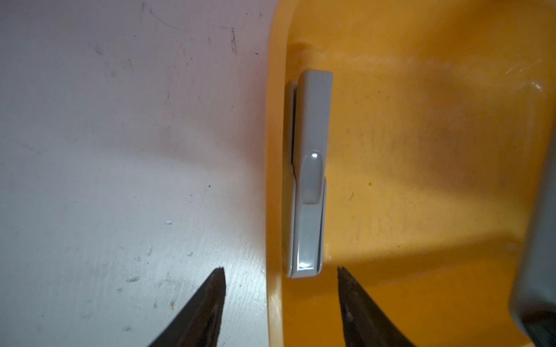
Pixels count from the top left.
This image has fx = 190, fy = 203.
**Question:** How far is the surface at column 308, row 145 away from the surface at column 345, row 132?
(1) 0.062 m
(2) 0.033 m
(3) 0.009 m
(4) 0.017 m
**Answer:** 1

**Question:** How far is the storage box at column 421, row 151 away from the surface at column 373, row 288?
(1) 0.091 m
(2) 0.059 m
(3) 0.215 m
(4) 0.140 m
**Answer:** 4

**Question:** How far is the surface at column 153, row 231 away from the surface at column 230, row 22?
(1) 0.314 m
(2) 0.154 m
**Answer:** 2

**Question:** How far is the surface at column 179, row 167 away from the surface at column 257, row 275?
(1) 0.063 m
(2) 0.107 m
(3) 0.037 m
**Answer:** 2

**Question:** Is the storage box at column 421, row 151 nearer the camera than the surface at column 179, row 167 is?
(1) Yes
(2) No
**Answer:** 2

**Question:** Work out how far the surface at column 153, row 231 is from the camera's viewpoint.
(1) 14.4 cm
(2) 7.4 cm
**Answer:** 1

